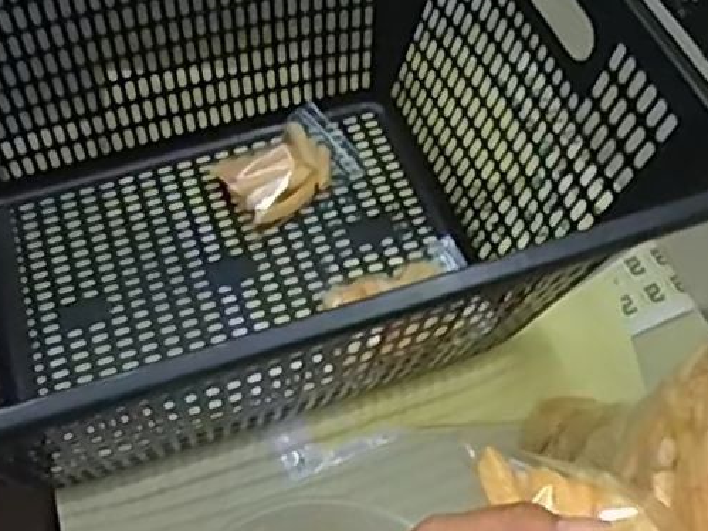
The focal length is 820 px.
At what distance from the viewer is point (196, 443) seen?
26.89 inches

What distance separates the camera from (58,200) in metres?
0.808

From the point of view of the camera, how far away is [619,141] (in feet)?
1.960

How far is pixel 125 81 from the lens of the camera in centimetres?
78.1

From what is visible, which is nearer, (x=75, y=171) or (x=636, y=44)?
(x=636, y=44)

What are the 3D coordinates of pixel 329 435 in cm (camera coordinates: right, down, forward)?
(-2.3, 14.7, 73.0)

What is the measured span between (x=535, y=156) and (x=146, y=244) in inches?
14.83

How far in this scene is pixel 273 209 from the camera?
819mm

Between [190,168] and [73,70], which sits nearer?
[73,70]

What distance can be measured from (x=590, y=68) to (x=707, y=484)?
12.89 inches

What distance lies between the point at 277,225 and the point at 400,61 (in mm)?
215

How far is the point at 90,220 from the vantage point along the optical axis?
2.628 ft

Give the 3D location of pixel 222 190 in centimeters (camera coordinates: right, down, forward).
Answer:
(-13.7, -7.7, 82.9)

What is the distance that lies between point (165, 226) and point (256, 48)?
0.203 metres

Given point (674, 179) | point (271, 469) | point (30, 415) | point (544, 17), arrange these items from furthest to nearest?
point (271, 469)
point (544, 17)
point (674, 179)
point (30, 415)

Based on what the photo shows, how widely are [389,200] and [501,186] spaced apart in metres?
0.128

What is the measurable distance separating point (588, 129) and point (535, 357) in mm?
236

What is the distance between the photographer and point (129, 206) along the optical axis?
0.810 m

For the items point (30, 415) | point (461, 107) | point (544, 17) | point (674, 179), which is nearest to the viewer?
point (30, 415)

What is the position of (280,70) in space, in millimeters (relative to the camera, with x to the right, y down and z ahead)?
(-78, -205, 842)

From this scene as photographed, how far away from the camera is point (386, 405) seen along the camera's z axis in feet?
2.430

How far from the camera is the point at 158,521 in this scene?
687mm

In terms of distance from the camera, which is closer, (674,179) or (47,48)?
(674,179)
